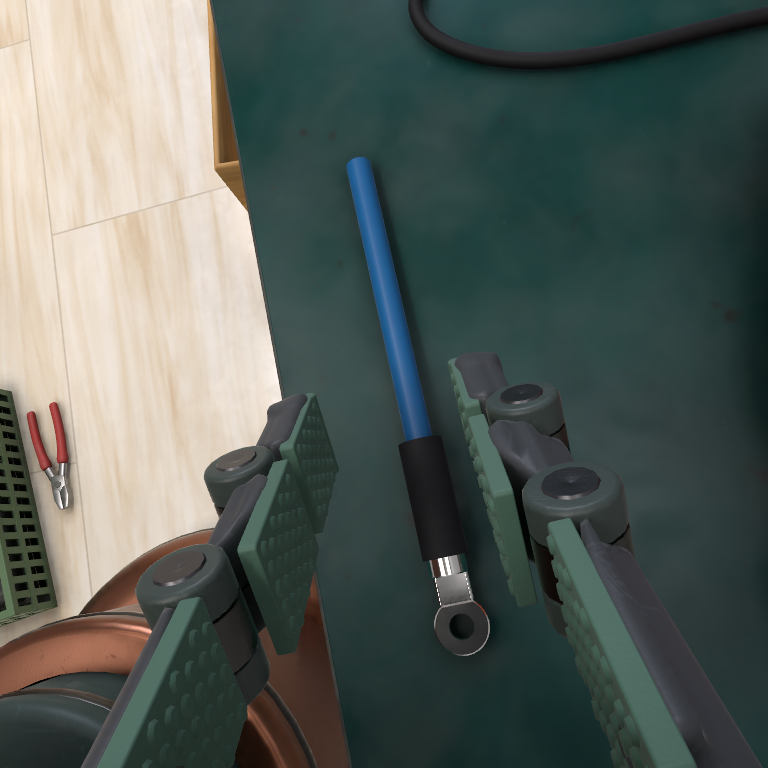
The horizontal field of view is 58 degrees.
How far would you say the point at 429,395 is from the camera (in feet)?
0.826

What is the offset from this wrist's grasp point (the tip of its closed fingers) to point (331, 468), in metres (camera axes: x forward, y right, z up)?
(0.018, -0.016, -0.007)

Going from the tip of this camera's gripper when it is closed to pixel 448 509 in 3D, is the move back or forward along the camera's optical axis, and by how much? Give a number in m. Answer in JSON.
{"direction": "forward", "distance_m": 0.059}

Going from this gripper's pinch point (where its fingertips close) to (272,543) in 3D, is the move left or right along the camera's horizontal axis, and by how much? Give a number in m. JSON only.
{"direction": "left", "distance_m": 0.022}

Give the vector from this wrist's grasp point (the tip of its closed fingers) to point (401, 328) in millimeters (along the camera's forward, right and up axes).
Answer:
(77, 5, 36)

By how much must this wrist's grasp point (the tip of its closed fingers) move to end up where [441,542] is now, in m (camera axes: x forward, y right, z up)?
(0.055, 0.017, -0.036)

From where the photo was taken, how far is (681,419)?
0.237 meters

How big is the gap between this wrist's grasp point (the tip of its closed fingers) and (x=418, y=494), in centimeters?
6.5

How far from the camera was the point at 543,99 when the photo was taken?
0.876 feet

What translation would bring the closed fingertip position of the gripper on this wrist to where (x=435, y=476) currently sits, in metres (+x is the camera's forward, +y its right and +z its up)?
(0.061, 0.015, -0.015)

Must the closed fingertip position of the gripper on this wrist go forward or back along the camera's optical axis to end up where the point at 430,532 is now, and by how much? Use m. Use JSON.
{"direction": "forward", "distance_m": 0.057}

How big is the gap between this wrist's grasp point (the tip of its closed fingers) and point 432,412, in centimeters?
8.2

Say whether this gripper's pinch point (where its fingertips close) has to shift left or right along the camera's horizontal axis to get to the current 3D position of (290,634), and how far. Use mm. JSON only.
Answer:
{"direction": "left", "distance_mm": 19}

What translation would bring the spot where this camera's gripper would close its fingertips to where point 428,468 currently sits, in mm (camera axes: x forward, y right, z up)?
(61, 13, -12)

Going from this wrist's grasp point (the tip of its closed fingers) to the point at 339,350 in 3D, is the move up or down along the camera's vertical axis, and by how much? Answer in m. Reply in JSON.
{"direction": "up", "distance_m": 0.029}

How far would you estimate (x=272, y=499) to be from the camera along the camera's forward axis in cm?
13.4

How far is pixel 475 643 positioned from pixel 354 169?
176 millimetres

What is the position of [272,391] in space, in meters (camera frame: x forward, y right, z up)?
(1.073, -0.174, -0.012)

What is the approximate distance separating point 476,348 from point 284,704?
42.9 centimetres
